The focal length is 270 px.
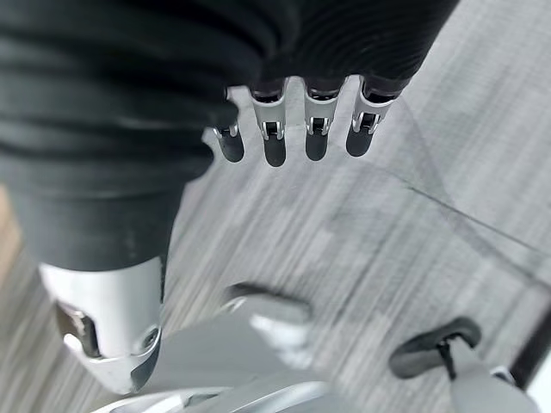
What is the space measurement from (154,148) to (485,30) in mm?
781

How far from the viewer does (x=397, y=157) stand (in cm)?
56.8

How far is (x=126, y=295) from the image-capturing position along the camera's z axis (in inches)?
2.58

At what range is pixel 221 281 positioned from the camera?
63.3 centimetres

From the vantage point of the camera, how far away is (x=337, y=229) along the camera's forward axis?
0.585 m

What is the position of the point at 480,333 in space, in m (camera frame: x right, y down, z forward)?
(0.425, 0.221, 0.521)

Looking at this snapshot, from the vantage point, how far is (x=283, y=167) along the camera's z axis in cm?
61.7

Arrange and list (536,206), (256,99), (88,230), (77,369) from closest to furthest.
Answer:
(88,230), (256,99), (536,206), (77,369)

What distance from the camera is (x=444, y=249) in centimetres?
54.2

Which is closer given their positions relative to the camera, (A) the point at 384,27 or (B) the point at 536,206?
(A) the point at 384,27

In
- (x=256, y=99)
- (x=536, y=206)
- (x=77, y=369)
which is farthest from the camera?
(x=77, y=369)

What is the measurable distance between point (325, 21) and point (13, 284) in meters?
1.029

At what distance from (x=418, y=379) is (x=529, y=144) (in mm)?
506

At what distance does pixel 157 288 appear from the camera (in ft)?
0.246

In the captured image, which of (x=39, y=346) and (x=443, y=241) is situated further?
(x=39, y=346)

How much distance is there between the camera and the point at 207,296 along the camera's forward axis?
0.638 metres

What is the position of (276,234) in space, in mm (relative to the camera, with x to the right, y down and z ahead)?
(36, 35, 612)

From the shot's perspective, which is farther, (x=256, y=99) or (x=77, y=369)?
(x=77, y=369)

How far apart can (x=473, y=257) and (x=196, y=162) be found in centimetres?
64.2

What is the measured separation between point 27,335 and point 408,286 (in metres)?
0.979

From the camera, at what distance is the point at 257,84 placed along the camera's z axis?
113mm

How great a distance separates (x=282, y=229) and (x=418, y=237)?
0.278 metres

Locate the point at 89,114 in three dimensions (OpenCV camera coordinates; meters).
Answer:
(-0.028, -0.017, 0.044)
